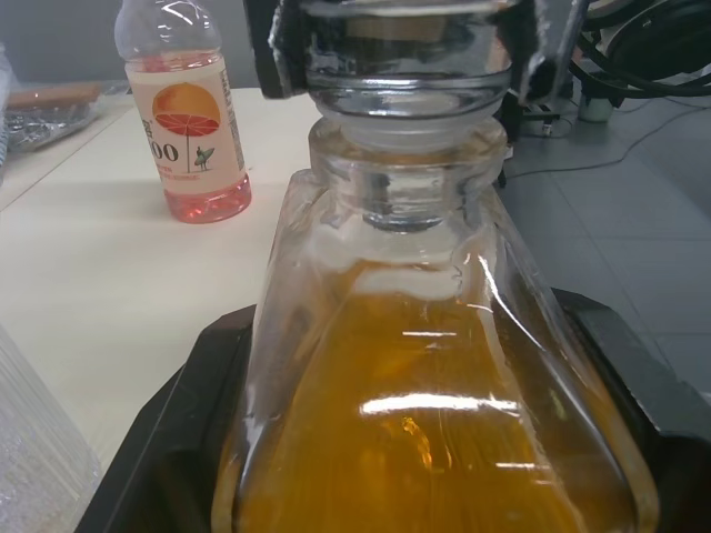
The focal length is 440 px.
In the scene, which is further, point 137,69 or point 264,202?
point 264,202

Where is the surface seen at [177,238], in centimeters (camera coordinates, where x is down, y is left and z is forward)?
(-1.9, 12.4, 30.7)

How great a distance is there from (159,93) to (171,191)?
0.069 m

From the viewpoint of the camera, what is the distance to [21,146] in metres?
0.424

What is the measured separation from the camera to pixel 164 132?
11.42 inches

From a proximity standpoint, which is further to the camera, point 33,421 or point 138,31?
point 138,31

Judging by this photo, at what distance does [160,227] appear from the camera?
0.319m

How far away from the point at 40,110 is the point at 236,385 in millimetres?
543

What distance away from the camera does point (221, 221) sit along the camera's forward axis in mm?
323

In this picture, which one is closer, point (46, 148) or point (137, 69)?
point (137, 69)

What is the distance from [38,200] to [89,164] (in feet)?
0.227

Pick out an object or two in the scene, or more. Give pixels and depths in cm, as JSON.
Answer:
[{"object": "juice bottle", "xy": [191, 124], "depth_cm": 28.9}]

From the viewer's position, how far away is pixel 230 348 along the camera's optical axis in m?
0.072

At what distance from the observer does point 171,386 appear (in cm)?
6.6

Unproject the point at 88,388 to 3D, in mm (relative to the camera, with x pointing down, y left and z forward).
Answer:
(57, 124, 203)

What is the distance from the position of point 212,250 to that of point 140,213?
0.087 metres

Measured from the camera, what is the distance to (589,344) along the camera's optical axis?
0.222 ft

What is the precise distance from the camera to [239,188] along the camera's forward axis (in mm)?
329
